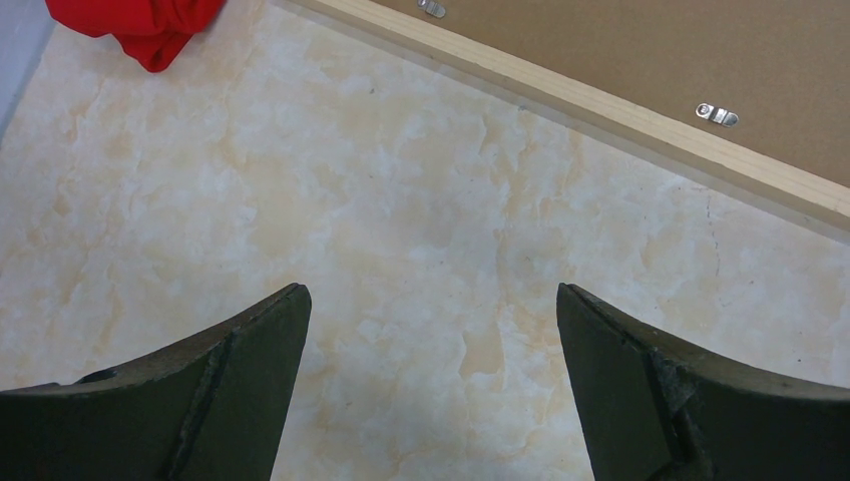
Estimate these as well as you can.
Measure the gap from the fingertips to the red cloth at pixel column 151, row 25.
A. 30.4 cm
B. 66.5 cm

A.

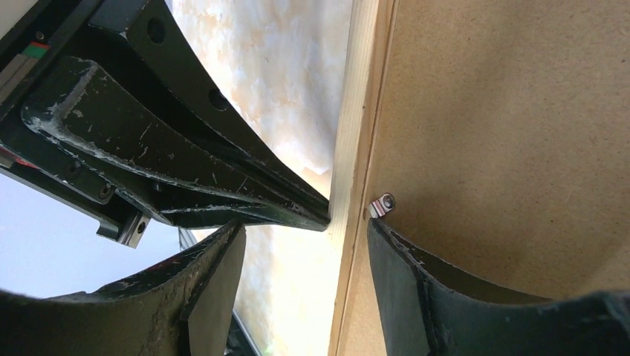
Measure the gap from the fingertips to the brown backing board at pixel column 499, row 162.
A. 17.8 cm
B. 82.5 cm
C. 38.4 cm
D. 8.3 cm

D.

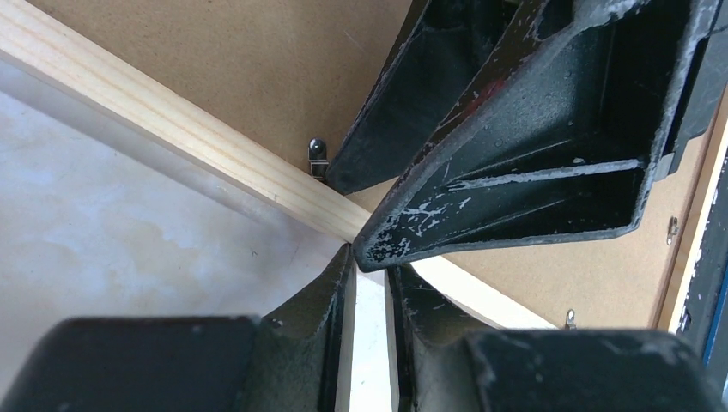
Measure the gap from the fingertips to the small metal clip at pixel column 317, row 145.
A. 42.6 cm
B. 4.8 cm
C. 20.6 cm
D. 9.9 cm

B.

